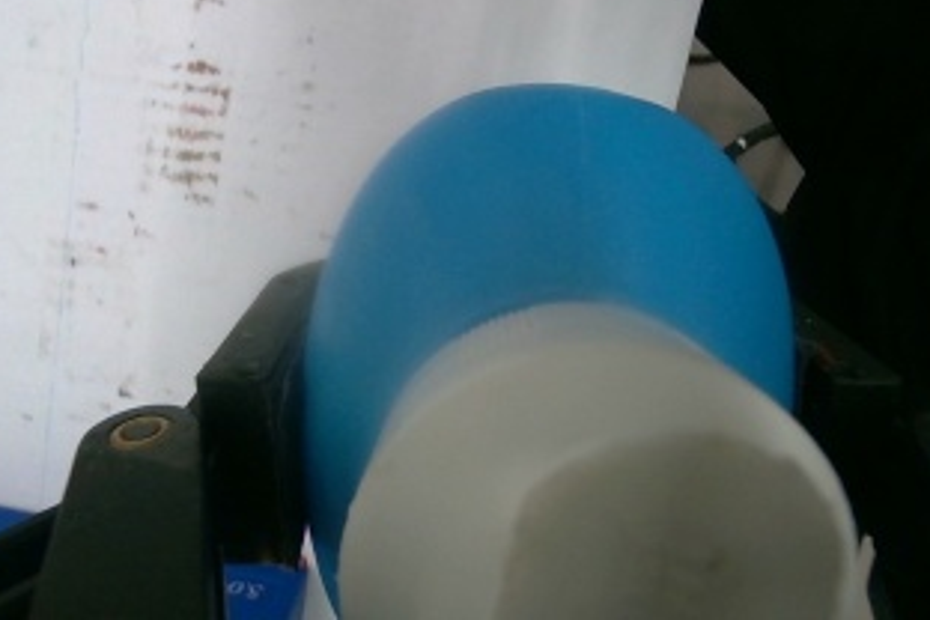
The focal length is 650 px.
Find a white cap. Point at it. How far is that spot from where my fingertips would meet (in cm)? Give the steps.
Where the fingertips would meet: pixel (505, 306), depth ≈ 11.4 cm
White cap: pixel (597, 484), depth ≈ 5.0 cm
Forward = object depth - fingertip depth = 5.0 - 11.4 = -6.4 cm
Right of the fingertips ≈ 0.2 cm
Down from the fingertips ≈ 1.0 cm
Distance = √(forward² + right² + down²) = √((-6.4)² + 0.2² + 1.0²) = 6.5 cm
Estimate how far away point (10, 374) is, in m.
0.356
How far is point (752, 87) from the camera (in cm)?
49.8
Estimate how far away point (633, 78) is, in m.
0.329
